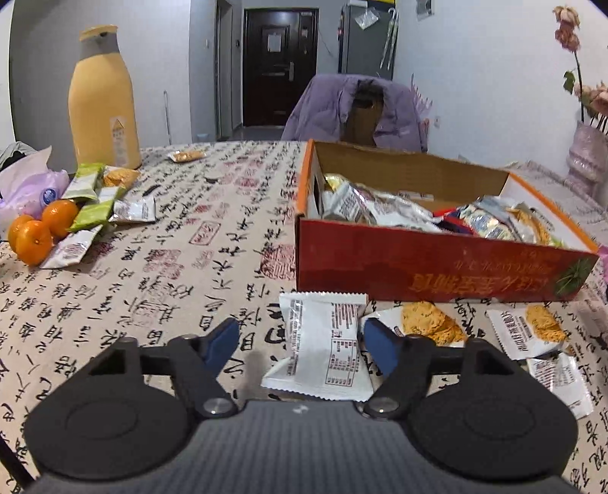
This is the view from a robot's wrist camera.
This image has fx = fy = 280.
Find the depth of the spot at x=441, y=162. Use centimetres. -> 36.6 centimetres
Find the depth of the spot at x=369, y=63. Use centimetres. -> 245.0 centimetres
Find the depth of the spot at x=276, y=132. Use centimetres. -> 400.8 centimetres
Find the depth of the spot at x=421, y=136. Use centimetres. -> 112.6 centimetres
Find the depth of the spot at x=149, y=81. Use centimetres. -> 207.5 centimetres
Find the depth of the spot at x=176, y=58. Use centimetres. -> 198.0 centimetres
